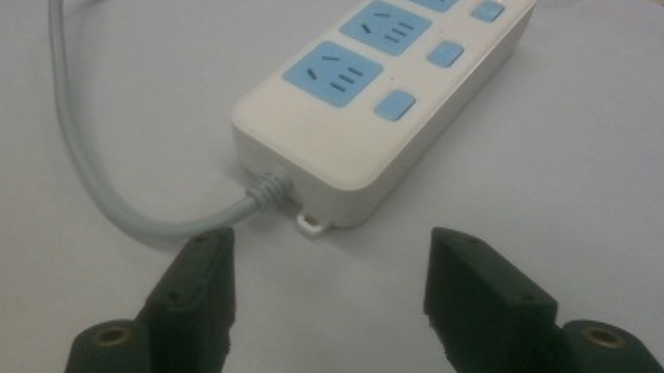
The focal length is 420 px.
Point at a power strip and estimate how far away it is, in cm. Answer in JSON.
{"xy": [338, 121], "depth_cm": 17.3}
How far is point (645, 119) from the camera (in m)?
0.206
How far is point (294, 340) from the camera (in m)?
0.157
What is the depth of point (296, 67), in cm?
19.1
